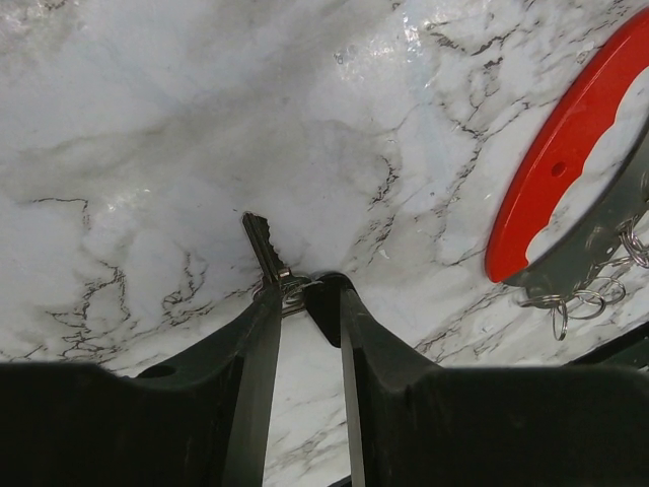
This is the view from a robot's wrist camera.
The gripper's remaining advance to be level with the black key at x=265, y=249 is 1.2 cm.
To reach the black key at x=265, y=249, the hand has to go left.
